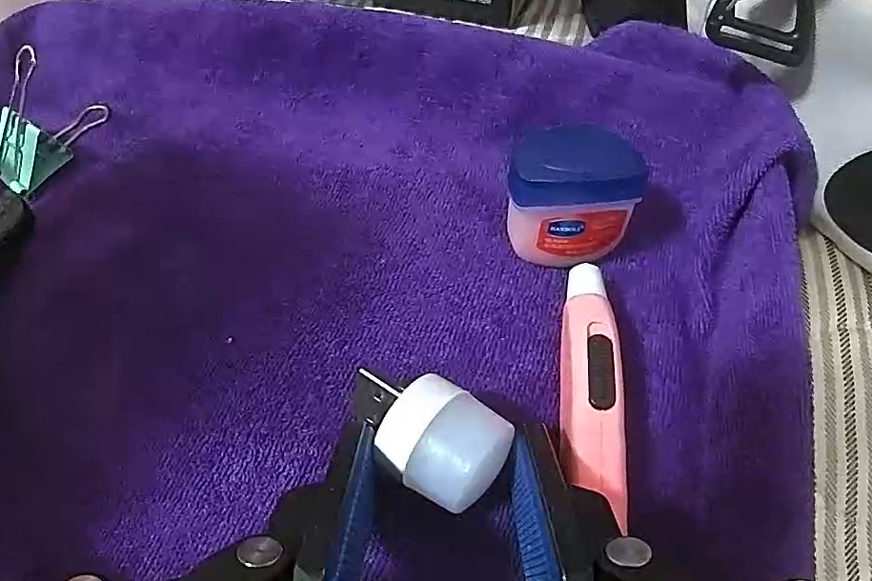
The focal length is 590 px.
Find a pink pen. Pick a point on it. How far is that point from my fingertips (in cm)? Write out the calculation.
Where the fingertips would meet: at (449, 453), depth ≈ 12.9 cm
Pink pen: at (593, 445), depth ≈ 11.5 cm
Forward = object depth − fingertip depth = 11.5 − 12.9 = -1.4 cm
Right of the fingertips ≈ 3.0 cm
Down from the fingertips ≈ -0.5 cm
Distance = √(forward² + right² + down²) = √((-1.4)² + 3.0² + (-0.5)²) = 3.3 cm
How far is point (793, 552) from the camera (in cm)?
8.6
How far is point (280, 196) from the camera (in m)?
0.176
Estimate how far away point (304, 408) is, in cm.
13.4
